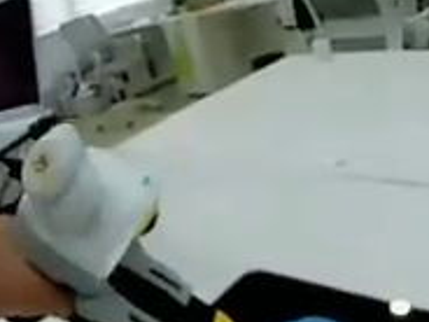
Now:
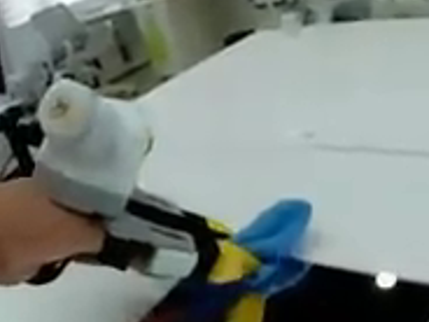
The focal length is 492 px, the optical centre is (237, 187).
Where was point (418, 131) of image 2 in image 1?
out of view
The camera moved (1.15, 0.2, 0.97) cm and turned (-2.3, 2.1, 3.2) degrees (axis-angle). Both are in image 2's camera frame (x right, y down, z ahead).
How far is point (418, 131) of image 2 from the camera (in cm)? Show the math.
Same point in image 1: out of view, so can't triangulate
Depth by eye ~ 53.8 cm
